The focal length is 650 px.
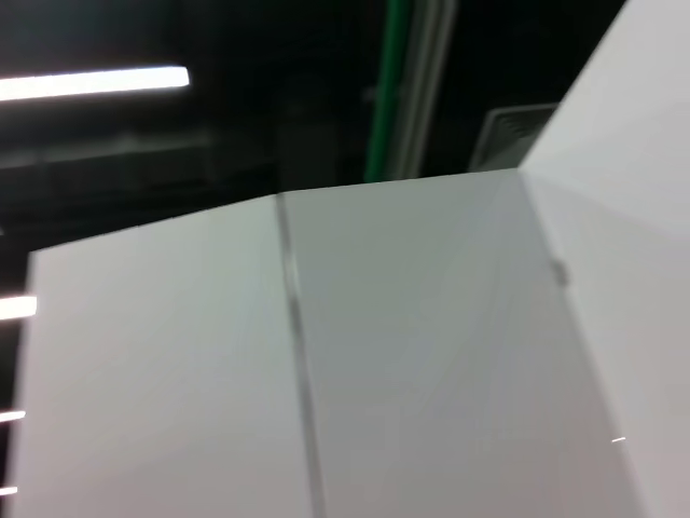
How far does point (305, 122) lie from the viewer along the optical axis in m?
3.152

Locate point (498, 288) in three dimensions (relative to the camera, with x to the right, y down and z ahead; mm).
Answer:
(219, 39, 975)

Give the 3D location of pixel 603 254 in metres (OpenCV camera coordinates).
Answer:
(0.345, -0.011, 0.903)

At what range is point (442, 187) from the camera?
3.520 feet

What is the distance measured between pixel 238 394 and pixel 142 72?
2241 millimetres

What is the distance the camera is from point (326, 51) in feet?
9.387

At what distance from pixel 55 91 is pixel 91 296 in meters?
2.096

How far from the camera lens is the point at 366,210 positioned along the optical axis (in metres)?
1.039

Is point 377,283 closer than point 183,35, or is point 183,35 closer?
point 377,283

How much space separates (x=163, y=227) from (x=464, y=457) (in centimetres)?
56.5

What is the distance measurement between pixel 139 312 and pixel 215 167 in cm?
242.7

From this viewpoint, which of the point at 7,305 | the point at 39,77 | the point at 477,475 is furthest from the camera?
the point at 7,305

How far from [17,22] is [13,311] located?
1595 millimetres

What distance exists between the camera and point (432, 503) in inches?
31.69

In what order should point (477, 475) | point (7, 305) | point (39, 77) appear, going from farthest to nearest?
point (7, 305) → point (39, 77) → point (477, 475)

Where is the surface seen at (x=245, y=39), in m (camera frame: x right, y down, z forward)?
(-0.453, -0.945, 2.785)

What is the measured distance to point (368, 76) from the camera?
3.007m

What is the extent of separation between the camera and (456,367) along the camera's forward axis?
2.963 feet

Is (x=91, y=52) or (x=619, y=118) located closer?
(x=619, y=118)

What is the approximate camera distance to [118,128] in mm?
2993

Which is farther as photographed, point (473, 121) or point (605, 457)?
point (473, 121)

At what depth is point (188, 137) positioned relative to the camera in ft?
10.170

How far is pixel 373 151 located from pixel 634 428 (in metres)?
2.352
